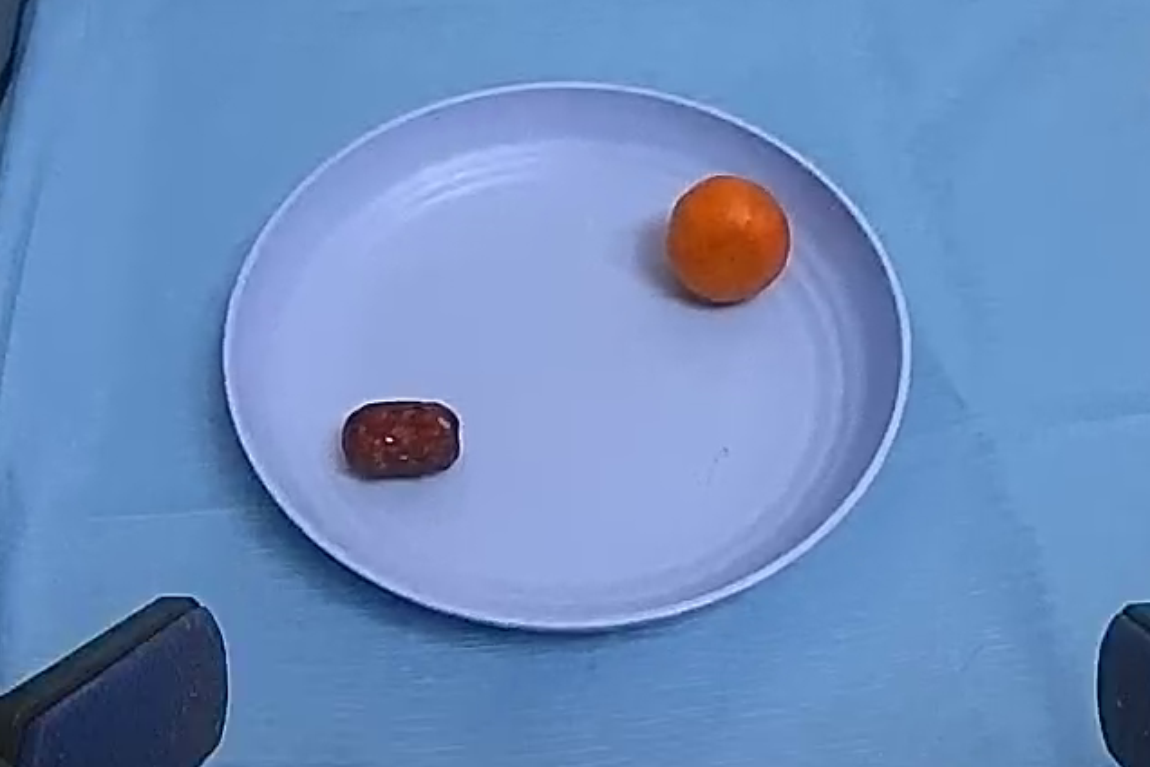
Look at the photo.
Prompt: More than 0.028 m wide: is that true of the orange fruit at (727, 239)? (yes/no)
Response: Yes

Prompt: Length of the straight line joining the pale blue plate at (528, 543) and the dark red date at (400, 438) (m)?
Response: 0.046 m

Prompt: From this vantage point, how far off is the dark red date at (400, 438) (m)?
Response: 0.364 m

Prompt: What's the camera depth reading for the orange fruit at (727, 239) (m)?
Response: 0.406 m

